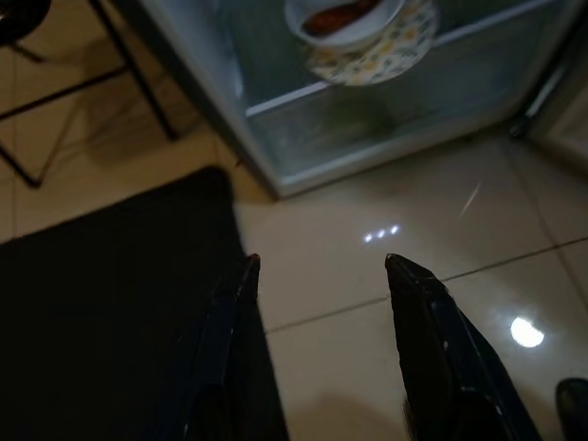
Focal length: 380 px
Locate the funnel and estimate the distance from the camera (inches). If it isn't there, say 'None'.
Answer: None
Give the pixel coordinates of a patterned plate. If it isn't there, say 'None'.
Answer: (372, 51)
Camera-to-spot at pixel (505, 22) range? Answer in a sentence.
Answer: The distance between the camera and the spot at pixel (505, 22) comes out to 14.5 inches.
